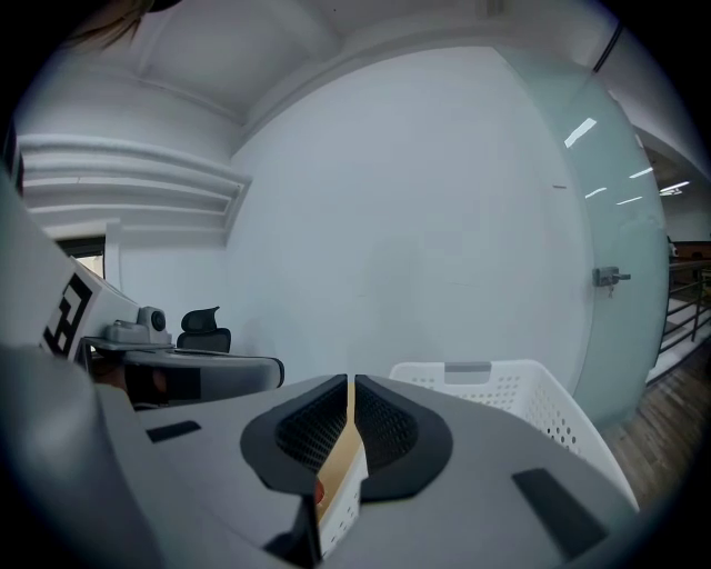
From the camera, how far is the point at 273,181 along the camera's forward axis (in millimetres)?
969

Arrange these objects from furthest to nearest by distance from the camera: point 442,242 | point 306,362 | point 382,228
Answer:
point 306,362
point 382,228
point 442,242

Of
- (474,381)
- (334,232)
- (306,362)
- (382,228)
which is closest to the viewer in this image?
(474,381)

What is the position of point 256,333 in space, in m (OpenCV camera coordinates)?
(-0.809, 0.351, 1.268)

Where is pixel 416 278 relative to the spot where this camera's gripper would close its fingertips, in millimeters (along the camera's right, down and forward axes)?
(286, -112, 617)

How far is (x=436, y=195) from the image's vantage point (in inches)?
24.75

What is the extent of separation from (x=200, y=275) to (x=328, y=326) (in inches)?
46.69

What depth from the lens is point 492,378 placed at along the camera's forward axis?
0.218m

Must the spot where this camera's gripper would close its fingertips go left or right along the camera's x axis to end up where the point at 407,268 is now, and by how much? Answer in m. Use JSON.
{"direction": "right", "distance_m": 0.248}

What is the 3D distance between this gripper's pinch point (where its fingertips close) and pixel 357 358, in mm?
864

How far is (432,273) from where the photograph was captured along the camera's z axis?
27.20 inches

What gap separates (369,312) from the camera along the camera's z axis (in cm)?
83.8

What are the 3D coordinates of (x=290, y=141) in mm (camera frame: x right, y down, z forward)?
(-422, -1009, 871)

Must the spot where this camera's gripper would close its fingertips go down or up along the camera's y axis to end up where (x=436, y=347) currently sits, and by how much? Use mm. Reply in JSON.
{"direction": "down", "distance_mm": 209}

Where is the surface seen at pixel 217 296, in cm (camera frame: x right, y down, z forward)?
(-119.5, 3.8, 124.4)

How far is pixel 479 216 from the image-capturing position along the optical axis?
22.52 inches

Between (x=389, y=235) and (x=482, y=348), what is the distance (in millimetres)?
679

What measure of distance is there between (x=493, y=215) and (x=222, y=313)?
1968mm

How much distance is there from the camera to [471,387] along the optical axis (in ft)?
0.768

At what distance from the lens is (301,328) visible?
1.040 metres

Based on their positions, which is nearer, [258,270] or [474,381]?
[474,381]

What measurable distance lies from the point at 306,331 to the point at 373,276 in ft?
1.849

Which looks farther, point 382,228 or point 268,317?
point 268,317

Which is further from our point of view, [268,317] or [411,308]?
[268,317]

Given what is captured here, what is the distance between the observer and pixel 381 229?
751 millimetres

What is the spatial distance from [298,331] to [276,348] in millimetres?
311

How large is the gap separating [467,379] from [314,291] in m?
0.842
